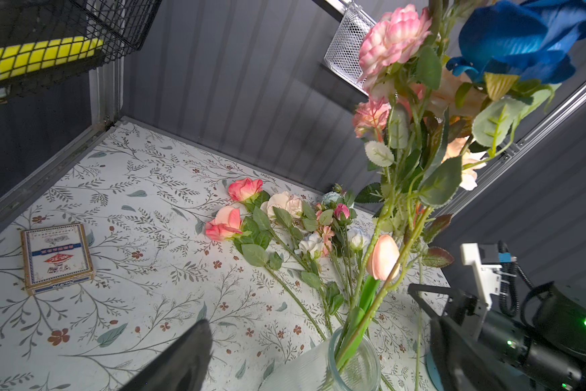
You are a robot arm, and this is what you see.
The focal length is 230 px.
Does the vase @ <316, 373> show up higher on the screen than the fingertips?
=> No.
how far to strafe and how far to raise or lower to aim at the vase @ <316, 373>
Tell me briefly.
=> Roughly 0.005m left and 0.195m down.
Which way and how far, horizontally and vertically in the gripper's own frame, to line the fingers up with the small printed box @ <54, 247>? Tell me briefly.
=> Move the gripper 0.376m left and 0.108m down.
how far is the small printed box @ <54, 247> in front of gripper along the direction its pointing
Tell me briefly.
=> Estimated 0.202m.
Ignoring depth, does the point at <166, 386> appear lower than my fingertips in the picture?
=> Yes.
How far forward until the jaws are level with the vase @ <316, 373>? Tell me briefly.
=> Roughly 0.090m.
